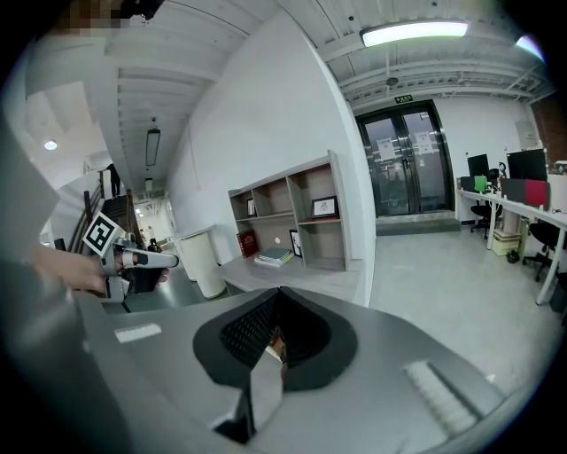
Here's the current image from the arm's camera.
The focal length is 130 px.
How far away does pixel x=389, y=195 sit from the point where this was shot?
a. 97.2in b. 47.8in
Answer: a. 97.2in
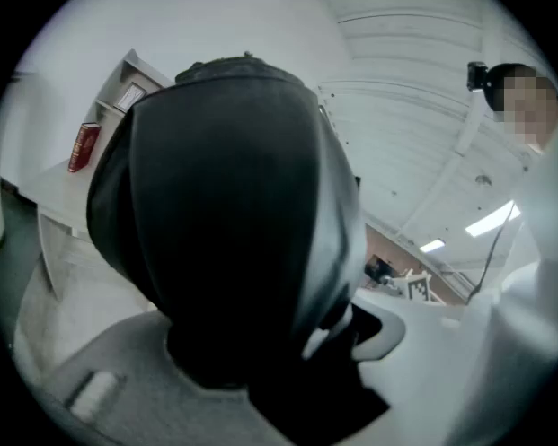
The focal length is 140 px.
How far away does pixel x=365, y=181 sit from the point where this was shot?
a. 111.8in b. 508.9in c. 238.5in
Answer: a. 111.8in
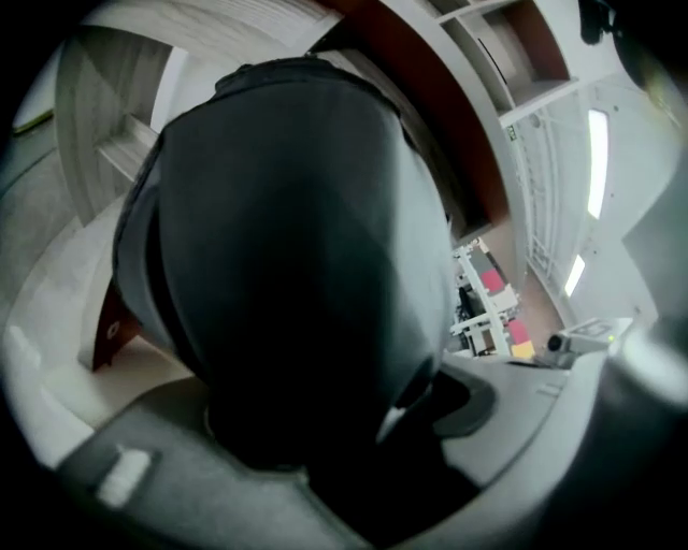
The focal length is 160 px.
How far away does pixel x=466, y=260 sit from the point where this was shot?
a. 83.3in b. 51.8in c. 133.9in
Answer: a. 83.3in
